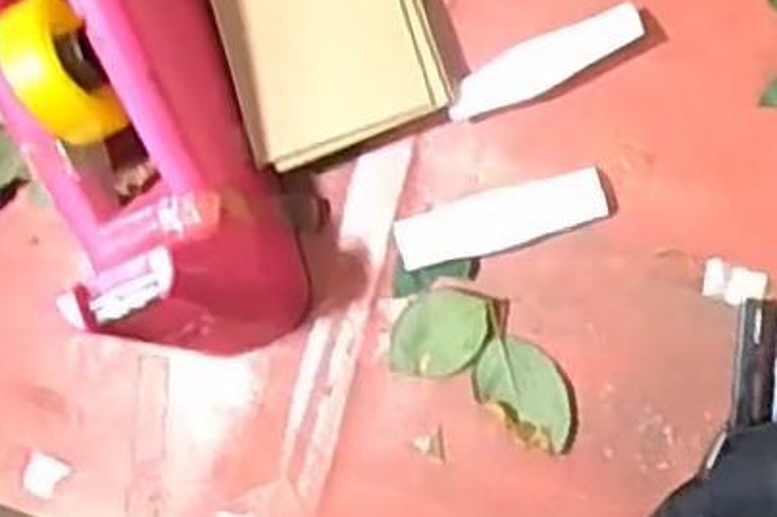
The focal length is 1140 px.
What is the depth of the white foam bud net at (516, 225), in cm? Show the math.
Edges: (395, 244), (610, 195)
True span ≈ 9.3 cm
Apparent span = √((610 - 395)² + (244 - 195)²) = 221 px
Distance = focal length × true span / apparent span = 1140 × 9.3 / 221 = 48.0 cm
